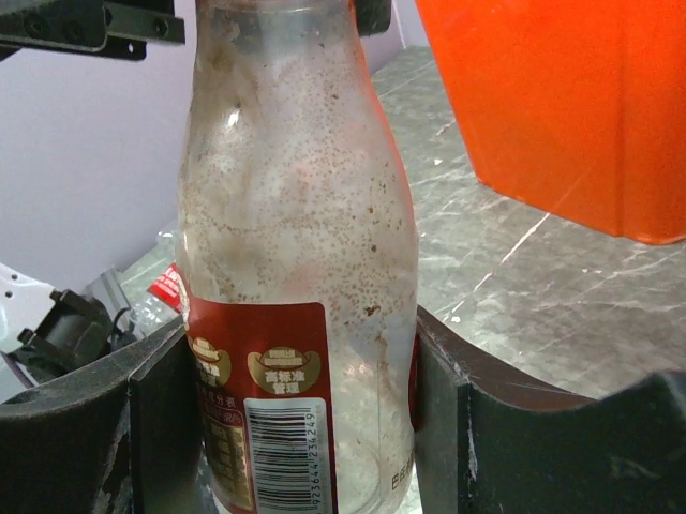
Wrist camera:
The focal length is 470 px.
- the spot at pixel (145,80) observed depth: 687 mm
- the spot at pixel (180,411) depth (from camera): 111 mm
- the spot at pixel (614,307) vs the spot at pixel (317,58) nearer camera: The spot at pixel (317,58)
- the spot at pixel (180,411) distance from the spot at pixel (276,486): 29 mm
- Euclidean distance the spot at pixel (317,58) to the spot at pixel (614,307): 382 mm
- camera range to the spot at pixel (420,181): 607 mm
